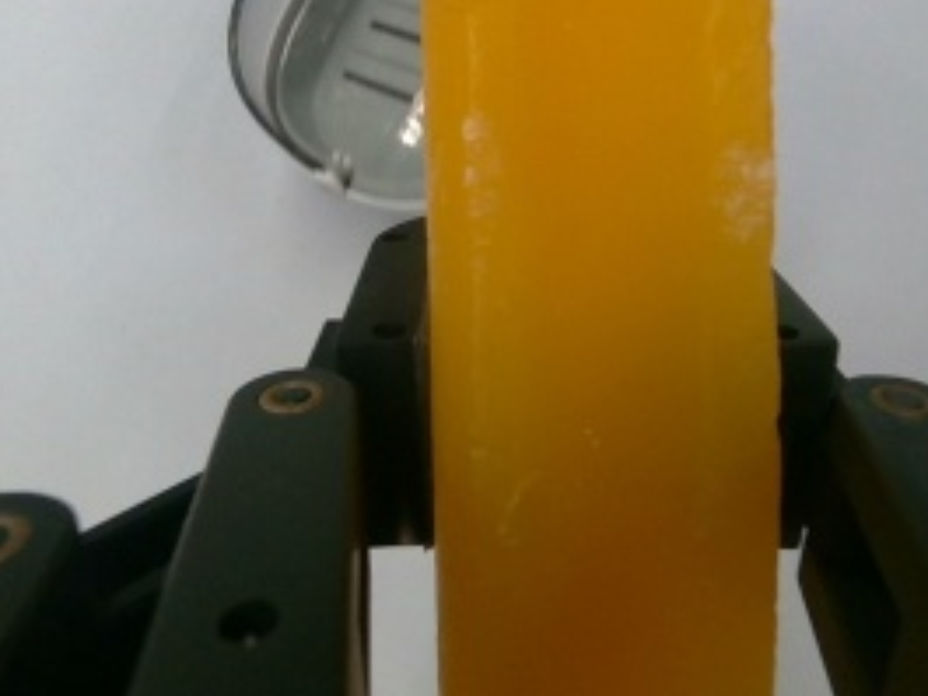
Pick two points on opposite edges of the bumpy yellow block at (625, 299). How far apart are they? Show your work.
Actual size ≈ 3.3 cm
Edge pixels: (432, 303), (771, 297)
Size in the image = √((771 - 432)² + (303 - 297)²) = 339 px
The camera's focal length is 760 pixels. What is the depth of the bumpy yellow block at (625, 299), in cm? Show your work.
Depth = focal length × actual size / size in the image = 760 × 3.3 / 339 = 7.4 cm
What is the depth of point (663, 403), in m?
0.073
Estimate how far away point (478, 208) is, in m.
0.072
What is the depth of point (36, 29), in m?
0.259
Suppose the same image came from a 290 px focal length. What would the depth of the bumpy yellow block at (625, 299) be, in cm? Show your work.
Depth = focal length × actual size / size in the image = 290 × 3.3 / 339 = 2.8 cm
